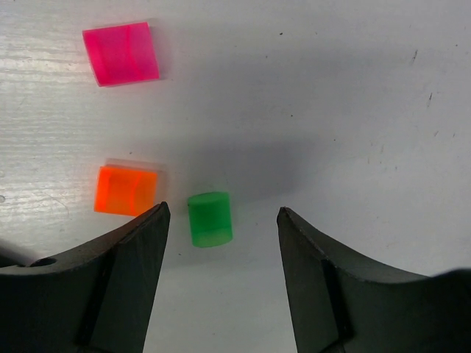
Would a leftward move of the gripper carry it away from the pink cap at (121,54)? no
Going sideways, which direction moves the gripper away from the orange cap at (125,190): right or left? right
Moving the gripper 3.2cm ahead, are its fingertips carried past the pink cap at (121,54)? no
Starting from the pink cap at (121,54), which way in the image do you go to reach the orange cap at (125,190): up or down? down
